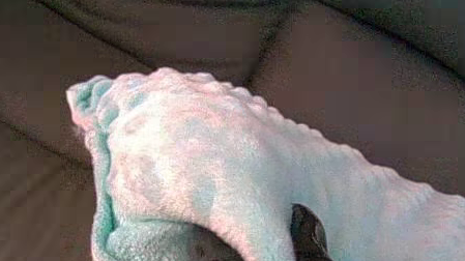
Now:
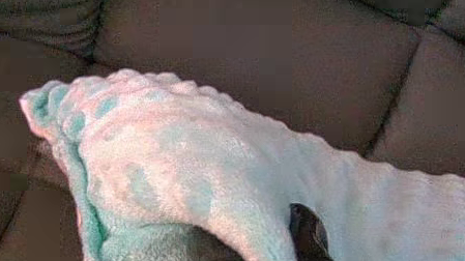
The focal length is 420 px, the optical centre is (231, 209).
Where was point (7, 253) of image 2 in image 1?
hidden
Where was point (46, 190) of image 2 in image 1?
hidden
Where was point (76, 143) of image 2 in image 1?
moved
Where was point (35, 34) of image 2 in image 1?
hidden
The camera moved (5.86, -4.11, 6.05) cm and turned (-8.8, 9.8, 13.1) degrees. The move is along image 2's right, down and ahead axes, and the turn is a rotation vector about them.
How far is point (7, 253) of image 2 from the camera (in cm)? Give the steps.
In image 1: hidden, so can't triangulate
Depth ≈ 40.8 cm
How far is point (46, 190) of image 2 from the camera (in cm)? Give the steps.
In image 1: hidden, so can't triangulate
Depth ≈ 47.7 cm
